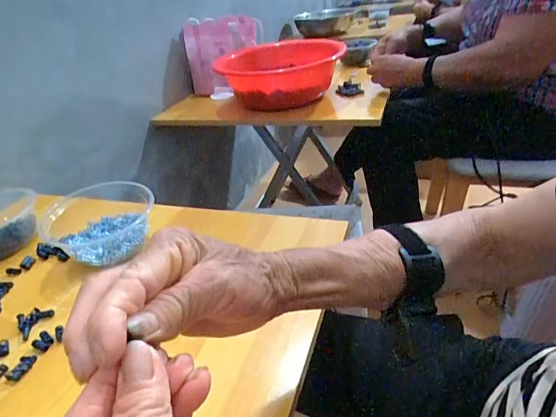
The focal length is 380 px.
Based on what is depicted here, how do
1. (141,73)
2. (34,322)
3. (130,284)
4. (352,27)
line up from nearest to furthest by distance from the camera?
(130,284), (34,322), (141,73), (352,27)

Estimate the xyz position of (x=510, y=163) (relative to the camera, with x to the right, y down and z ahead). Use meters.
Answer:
(0.485, -0.094, 0.783)

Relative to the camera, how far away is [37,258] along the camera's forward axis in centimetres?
51.8

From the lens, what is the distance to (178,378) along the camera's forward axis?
0.578ft

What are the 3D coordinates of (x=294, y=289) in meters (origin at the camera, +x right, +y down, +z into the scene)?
(0.011, 0.056, 0.260)

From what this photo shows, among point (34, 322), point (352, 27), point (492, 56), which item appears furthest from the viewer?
point (352, 27)

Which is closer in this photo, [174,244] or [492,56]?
[174,244]

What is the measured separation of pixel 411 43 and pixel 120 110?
2.636 ft

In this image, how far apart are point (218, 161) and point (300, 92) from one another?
62.3 centimetres

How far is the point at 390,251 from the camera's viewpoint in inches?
11.77

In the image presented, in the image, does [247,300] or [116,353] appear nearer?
[116,353]

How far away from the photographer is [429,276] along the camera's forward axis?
1.004ft

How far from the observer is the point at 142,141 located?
1.174m

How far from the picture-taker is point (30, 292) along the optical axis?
0.455 metres

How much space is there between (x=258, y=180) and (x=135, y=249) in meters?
1.163

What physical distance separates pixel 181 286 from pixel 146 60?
3.148 feet

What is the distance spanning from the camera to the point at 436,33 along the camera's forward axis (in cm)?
99.6

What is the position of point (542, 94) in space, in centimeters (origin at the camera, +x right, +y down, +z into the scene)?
(51.9, -22.4, 73.5)

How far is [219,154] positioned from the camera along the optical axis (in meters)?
1.385

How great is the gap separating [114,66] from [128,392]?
1.041 meters

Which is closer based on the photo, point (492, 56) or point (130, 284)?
point (130, 284)

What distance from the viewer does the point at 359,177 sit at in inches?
55.12

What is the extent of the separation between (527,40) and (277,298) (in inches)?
28.21
